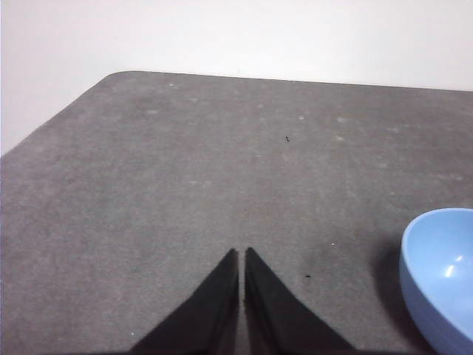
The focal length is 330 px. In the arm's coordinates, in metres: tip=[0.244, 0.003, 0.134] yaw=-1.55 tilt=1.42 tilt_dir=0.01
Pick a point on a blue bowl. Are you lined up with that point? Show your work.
Blue bowl: at (442, 275)
Where the gripper would land if lowered straight down: below the image
Error right in the image ≈ 0.161 m
Error up in the image ≈ 0.101 m
Image right, in the arm's axes = (cos(yaw), sin(yaw)) = (cos(-1.55), sin(-1.55)) = (0.021, -1.000)
Image up, in the arm's axes = (-sin(yaw), cos(yaw)) = (1.000, 0.021)
Move = error right * image right + error up * image up = 0.161 * (0.021, -1.000) + 0.101 * (1.000, 0.021) = (0.104, -0.159) m
Goal = tip + move = (0.244, 0.003) + (0.104, -0.159) = (0.348, -0.156) m
Length of the move = sqrt(0.104^2 + (-0.159)^2) = 0.190 m
Lined up (within 0.02 m)? 0.190 >= 0.02, so no
